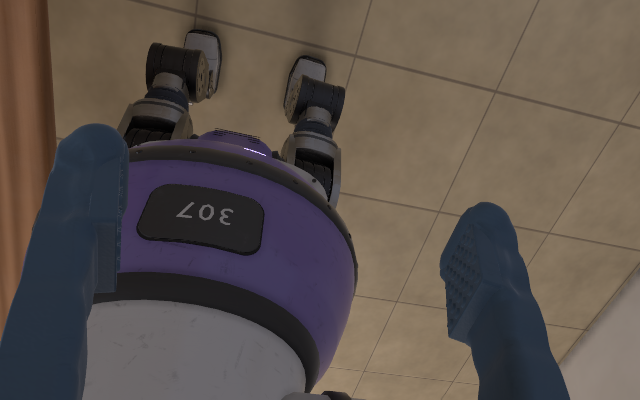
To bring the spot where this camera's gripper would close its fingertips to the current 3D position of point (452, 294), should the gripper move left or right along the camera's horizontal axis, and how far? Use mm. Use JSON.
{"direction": "right", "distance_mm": 44}

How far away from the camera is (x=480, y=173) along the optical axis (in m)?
1.62

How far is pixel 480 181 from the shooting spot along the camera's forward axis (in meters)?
1.64

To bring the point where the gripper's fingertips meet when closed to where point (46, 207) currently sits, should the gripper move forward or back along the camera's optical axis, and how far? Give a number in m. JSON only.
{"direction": "back", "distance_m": 0.044}

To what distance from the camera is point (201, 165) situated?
1.587ft

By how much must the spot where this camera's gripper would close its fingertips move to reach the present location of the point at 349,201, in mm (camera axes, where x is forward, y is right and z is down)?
(1522, 120, 5)

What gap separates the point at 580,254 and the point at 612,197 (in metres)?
0.29

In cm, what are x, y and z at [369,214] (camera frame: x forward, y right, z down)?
(169.5, 19.5, 5.7)

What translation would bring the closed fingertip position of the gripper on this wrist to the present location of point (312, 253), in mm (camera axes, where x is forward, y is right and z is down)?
(331, -2, 57)

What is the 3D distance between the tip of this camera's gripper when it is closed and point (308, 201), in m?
0.39

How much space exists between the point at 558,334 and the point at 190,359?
7.524 ft

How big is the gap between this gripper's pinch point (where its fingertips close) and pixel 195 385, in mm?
230

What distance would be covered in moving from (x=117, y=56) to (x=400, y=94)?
2.985 ft

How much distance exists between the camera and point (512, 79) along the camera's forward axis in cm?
144.0

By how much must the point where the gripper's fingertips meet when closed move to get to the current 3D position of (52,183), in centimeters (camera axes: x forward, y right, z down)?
(-3.9, -5.4, -0.5)

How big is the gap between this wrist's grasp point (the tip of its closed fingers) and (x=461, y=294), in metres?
0.05

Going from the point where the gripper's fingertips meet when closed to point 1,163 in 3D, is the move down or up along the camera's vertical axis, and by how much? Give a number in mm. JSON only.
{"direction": "up", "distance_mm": 63}

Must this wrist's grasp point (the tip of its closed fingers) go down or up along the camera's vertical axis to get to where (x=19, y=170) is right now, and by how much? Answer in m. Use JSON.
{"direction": "up", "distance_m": 0.051}

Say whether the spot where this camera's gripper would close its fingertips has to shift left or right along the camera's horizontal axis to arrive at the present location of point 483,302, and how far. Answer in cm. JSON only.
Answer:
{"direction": "right", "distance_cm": 4.8}

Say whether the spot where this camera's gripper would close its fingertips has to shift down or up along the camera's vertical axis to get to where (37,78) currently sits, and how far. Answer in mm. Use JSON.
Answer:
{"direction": "up", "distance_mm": 187}
